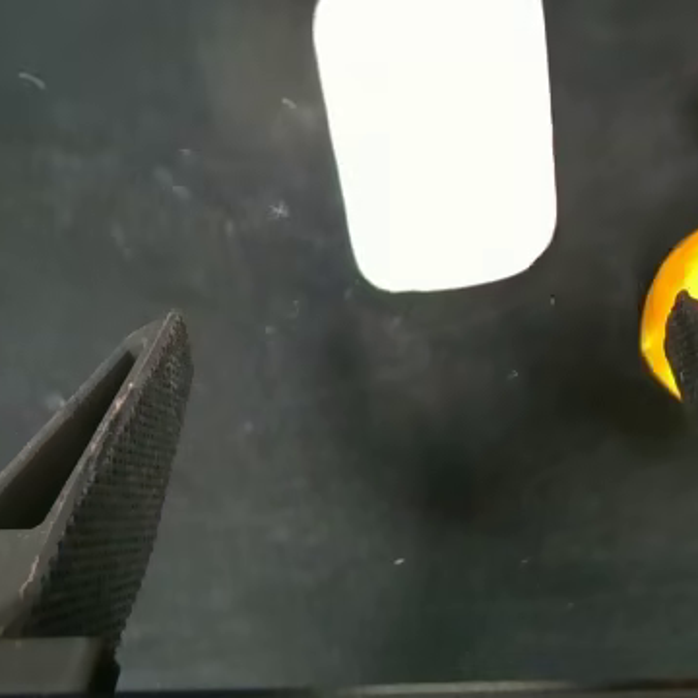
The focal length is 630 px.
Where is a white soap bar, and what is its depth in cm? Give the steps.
Location: (435, 64)
Endpoints: (334, 148), (550, 133)
Size in pixels = sqrt((550 - 334)**2 + (148 - 133)**2) = 217 px
Physical size ~ 6.1 cm
Depth = focal length * physical size / size in pixels = 630 * 6.1 / 217 = 17.7 cm
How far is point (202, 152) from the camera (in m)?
0.192
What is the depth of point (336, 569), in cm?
25.2
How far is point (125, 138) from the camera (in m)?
0.189
